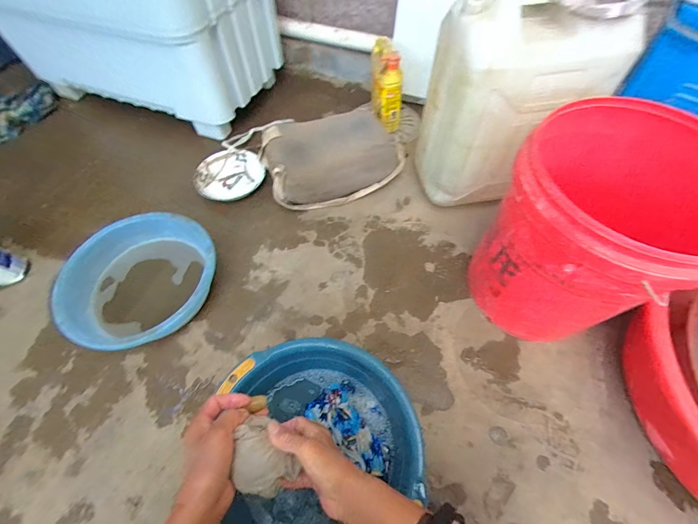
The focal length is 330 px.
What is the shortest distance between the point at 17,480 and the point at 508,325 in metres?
0.996

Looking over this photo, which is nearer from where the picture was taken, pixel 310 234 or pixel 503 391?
pixel 503 391

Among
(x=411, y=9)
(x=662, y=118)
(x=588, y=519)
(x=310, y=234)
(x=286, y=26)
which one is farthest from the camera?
(x=286, y=26)

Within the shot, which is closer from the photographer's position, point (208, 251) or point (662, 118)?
point (662, 118)

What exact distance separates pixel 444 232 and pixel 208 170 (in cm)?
68.5

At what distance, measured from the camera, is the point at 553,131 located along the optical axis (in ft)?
1.880

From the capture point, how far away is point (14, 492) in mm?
604

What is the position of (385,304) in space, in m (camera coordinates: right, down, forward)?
(0.084, 0.098, 0.747)

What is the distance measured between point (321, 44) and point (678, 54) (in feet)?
3.201

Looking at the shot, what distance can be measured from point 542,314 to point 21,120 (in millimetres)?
1684

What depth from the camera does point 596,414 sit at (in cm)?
62.6

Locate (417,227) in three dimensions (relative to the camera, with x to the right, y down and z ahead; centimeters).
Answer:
(17.9, -9.0, 85.3)

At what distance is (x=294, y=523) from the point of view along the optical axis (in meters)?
0.523

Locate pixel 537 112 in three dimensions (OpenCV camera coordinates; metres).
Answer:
(0.363, -0.288, 0.629)

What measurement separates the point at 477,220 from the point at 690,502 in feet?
2.102

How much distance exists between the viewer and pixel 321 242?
837 millimetres

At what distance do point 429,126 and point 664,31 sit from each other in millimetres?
418

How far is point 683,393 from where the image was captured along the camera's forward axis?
0.480 m

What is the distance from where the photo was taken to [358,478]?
329 millimetres

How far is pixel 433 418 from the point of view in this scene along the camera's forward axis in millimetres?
631

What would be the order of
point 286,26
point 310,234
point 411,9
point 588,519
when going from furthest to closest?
point 286,26, point 411,9, point 310,234, point 588,519

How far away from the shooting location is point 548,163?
0.600 meters

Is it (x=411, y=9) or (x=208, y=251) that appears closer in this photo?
(x=208, y=251)
